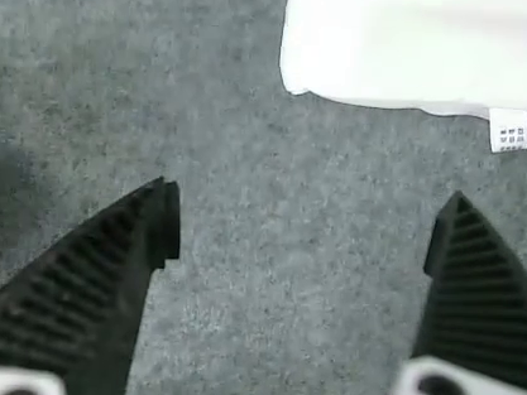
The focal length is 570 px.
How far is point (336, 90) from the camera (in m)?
0.226
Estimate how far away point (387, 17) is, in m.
0.222
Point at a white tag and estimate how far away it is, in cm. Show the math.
Position in the image: (507, 124)
Opposite edges: (509, 110), (509, 150)
Apparent size = 150 - 110 = 40 px
Actual size: about 1.6 cm
Distance from the camera = focal length * actual size / apparent size = 570 * 1.6 / 40 = 22.8 cm
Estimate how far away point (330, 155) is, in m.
0.257
